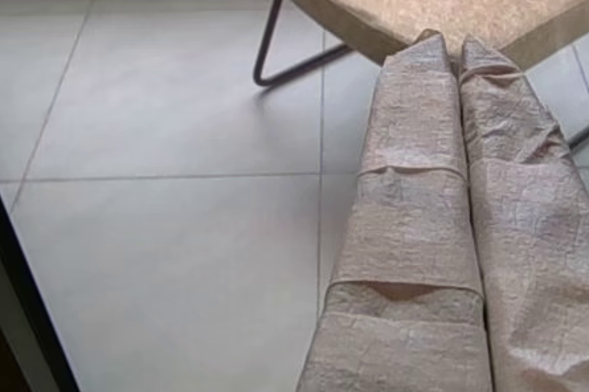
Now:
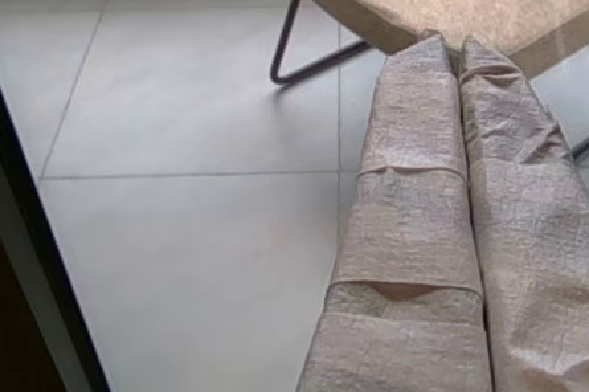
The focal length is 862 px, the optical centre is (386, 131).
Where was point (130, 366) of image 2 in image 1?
[108, 368]
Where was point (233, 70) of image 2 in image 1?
[219, 73]
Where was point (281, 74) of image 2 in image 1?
[264, 76]
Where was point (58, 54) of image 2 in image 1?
[42, 57]
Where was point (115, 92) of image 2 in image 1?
[99, 94]
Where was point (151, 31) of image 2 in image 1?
[136, 33]
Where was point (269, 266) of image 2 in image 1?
[249, 268]
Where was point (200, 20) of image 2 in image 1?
[185, 22]
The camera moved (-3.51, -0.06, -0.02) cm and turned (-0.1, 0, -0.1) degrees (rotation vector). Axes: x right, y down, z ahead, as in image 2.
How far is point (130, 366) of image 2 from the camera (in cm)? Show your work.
In image 1: (108, 368)
Lens distortion: small
Without the rotation = (108, 368) rotated by (0.1, 0, 0.1) degrees = (108, 366)
Shift in x = 108 - 130 = -22 px
Pixels from centre = 108 - 386 = -278 px
Depth = (focal length · move right - pixels from centre · move ahead) / shift = (862 · (-3.51) - (-278) · (-0.02)) / (-22) = (-3025.62 - 5.56) / (-22) = -3031.18 / (-22) = 137.8 cm
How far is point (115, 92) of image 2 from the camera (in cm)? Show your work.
In image 1: (99, 94)
Lens distortion: small
Without the rotation = (99, 94) rotated by (0.1, 0, 0.1) degrees = (99, 92)
Shift in x = 99 - 115 = -16 px
Pixels from centre = 99 - 386 = -287 px
Depth = (focal length · move right - pixels from centre · move ahead) / shift = (862 · (-3.51) - (-287) · (-0.02)) / (-16) = (-3025.62 - 5.74) / (-16) = -3031.36 / (-16) = 189.5 cm
